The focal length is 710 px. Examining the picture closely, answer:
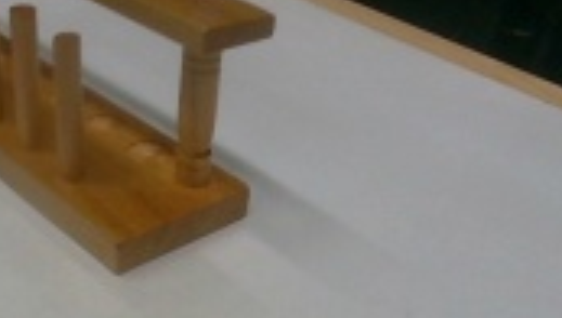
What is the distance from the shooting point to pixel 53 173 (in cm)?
27.5

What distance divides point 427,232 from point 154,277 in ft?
0.403

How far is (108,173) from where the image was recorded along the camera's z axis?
0.919 feet

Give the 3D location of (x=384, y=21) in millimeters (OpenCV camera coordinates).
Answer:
(88, -117, 634)

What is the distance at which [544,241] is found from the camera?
315 millimetres

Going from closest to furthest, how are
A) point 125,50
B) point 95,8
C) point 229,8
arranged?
point 229,8 < point 125,50 < point 95,8

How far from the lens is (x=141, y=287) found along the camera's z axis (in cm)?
24.5

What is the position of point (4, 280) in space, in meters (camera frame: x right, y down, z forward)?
(-0.096, 0.042, 0.237)

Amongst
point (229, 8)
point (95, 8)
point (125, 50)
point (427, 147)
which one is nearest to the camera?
point (229, 8)

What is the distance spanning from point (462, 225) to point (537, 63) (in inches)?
60.01

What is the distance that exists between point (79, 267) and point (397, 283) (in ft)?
0.393

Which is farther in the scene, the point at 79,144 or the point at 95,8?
the point at 95,8

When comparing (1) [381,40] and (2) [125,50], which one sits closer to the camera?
(2) [125,50]

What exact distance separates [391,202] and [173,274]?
114 mm

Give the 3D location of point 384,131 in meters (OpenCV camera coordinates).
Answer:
(0.055, -0.014, 0.389)

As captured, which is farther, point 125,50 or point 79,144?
point 125,50

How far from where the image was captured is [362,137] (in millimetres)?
380

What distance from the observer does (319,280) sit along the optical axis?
0.869 feet

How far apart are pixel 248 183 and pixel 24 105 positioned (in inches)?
4.01

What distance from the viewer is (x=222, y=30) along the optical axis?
239mm

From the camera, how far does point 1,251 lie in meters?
0.251

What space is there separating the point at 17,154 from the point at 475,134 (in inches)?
9.69

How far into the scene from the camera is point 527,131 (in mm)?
420
